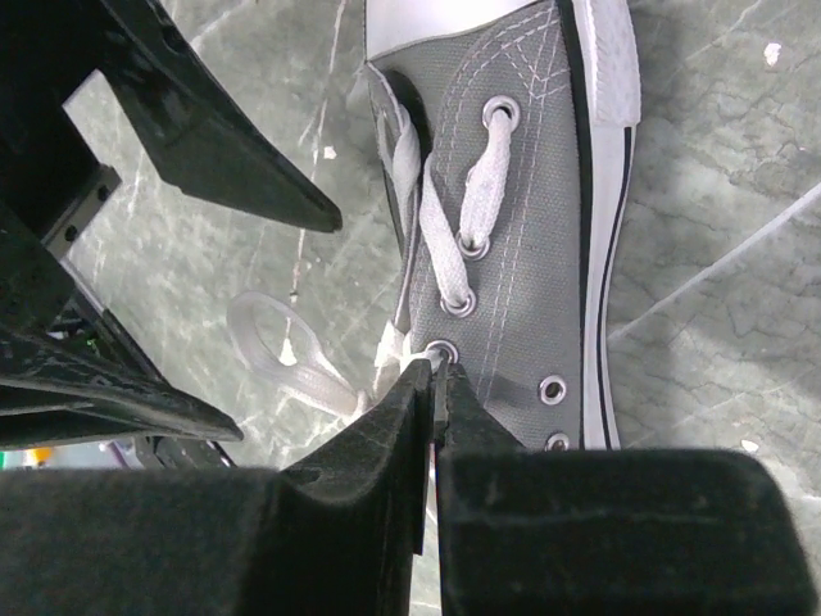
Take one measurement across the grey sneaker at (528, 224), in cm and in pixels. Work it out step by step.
Actual span ≈ 6.3 cm
Edges: (397, 224), (618, 224)
Span in the image = 618 − 397 = 221 px
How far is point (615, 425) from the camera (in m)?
0.191
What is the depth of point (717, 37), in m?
0.143
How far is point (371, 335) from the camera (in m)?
0.263
